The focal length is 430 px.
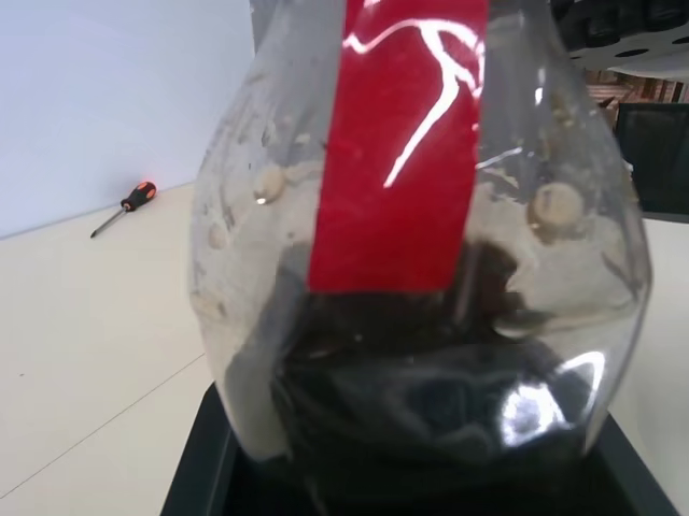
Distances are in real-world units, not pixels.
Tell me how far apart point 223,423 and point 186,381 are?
0.23 m

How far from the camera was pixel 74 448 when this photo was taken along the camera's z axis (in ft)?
0.75

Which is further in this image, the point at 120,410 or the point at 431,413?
the point at 120,410

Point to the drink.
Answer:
(431, 399)

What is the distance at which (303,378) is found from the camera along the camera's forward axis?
0.07m

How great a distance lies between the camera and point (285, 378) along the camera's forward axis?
0.229ft

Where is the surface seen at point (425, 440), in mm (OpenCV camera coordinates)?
(13, 28, 65)

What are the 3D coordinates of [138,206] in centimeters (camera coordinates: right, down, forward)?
(-29.9, -7.7, 61.4)

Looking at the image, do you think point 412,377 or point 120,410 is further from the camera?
point 120,410

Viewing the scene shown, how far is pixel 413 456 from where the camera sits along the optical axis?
64 mm

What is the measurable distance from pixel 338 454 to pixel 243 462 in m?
0.01

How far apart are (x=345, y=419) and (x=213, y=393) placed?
0.03 m

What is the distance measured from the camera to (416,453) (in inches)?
2.53

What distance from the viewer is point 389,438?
0.213 ft

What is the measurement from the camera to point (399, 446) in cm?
6.4

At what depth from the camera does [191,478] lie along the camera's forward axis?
64 millimetres
